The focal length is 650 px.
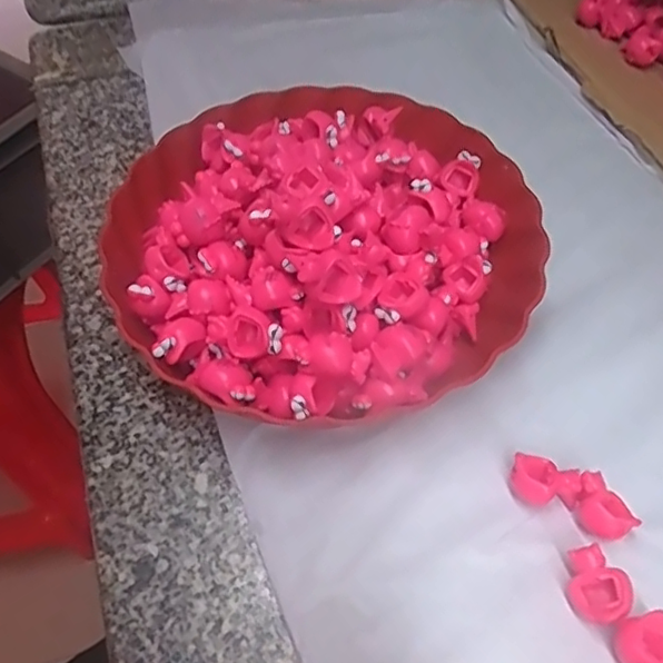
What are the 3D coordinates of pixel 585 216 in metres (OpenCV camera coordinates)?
(0.170, -0.077, 0.437)

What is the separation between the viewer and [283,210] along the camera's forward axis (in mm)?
304

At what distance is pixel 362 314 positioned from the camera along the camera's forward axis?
332 mm

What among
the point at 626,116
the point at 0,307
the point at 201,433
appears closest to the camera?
the point at 201,433

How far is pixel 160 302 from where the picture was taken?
1.137 ft

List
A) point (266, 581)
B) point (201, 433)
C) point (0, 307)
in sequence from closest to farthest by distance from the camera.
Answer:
point (266, 581) < point (201, 433) < point (0, 307)

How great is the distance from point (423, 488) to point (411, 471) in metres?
0.011

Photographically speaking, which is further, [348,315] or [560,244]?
[560,244]

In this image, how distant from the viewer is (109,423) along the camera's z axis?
360 millimetres

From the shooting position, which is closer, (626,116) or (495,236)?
(495,236)

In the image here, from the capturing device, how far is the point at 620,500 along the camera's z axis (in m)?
0.312

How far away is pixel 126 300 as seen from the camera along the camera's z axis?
1.118 feet

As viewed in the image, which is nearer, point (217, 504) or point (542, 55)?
point (217, 504)

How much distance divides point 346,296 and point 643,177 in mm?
280

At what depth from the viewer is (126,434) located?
0.357 meters

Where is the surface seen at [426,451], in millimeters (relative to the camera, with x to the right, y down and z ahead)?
(49, 62, 338)

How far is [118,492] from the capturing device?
13.30 inches

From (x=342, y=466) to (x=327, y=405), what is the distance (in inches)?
1.35

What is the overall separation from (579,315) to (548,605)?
0.549 ft

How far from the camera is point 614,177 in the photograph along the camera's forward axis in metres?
0.466

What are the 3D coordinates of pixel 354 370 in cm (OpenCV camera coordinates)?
(1.1, 1.9, 31.5)

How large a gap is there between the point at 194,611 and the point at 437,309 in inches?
7.44

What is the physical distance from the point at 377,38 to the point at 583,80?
16.9 centimetres
